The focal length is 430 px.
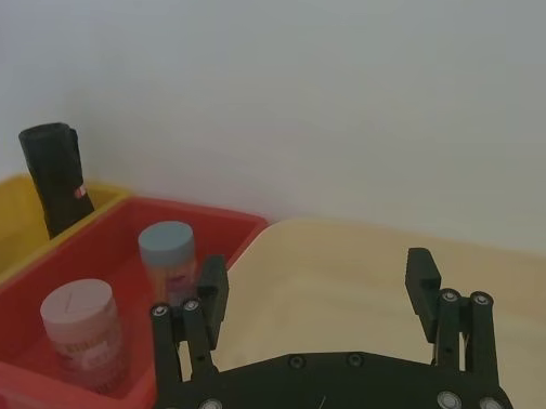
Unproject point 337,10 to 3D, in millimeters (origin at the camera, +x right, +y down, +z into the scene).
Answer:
(53, -160, 339)

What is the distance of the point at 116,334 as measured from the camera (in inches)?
13.27

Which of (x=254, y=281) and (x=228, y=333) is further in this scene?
(x=254, y=281)

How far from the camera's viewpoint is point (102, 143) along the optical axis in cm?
50.9

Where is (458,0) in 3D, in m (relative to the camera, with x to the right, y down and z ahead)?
(0.138, -0.153, 0.301)

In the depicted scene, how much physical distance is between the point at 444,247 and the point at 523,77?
164mm

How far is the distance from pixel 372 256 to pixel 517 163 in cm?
15.8

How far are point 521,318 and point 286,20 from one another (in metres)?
0.34

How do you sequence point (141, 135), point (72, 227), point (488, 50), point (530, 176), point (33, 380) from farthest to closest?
point (141, 135)
point (72, 227)
point (530, 176)
point (488, 50)
point (33, 380)

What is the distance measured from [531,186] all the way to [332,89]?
0.624 ft

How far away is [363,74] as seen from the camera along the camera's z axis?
0.36m

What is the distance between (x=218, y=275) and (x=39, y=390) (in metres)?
0.19

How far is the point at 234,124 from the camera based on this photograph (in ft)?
1.41

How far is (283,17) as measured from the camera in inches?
14.16

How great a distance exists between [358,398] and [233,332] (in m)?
0.28

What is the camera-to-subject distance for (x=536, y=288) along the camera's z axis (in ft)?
1.22

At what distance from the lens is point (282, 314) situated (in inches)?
16.41

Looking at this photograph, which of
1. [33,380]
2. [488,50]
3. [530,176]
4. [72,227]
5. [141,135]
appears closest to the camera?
[33,380]

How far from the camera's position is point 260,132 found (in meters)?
0.42

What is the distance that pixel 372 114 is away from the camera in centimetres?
37.1

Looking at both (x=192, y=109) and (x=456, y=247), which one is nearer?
(x=456, y=247)

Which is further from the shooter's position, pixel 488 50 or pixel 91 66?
pixel 91 66

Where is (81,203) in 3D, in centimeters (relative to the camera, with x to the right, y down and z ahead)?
(-20.2, -0.1, 46.2)
